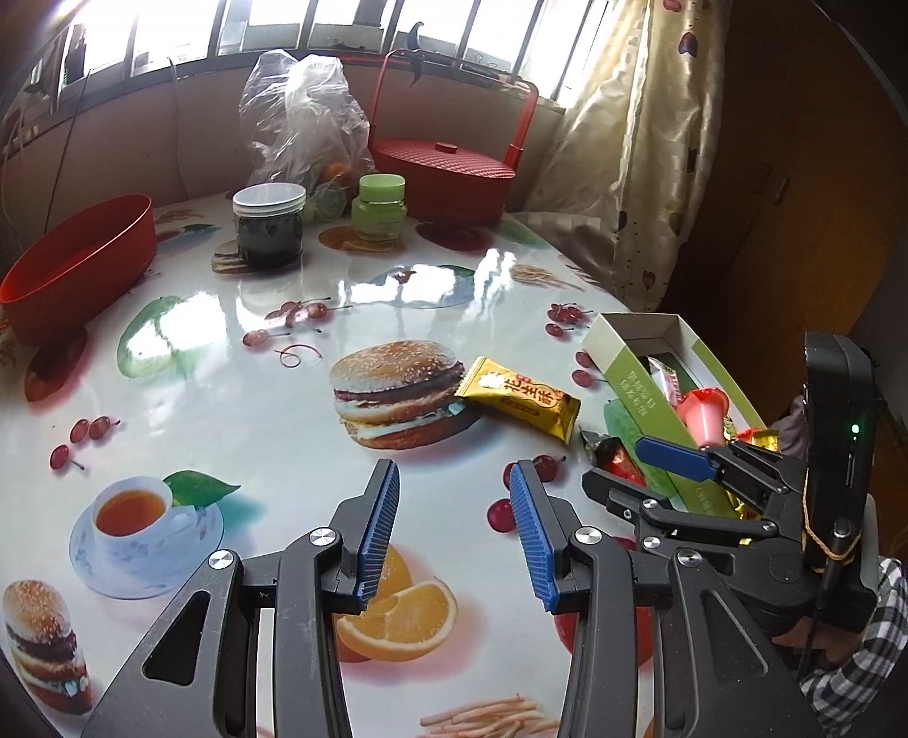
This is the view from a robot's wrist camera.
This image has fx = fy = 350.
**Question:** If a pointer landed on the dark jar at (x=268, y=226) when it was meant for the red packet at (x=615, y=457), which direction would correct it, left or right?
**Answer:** Right.

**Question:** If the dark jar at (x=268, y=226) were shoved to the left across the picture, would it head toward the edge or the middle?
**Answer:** The edge.

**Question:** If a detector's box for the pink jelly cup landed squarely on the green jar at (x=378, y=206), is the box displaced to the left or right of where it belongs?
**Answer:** Left.

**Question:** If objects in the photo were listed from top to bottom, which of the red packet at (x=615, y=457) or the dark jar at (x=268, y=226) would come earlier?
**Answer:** The dark jar.

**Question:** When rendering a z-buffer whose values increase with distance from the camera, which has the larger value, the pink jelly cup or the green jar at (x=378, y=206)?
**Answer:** The green jar.

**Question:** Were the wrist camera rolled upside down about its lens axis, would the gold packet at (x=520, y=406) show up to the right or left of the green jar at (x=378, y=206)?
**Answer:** Left.

